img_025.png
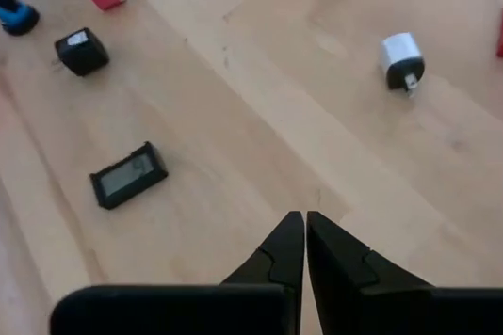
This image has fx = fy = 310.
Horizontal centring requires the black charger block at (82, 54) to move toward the right.
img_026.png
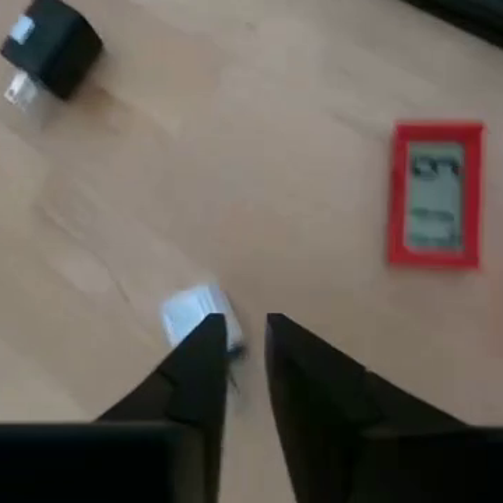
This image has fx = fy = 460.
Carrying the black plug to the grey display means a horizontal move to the right in the frame.
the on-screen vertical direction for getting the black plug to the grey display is down
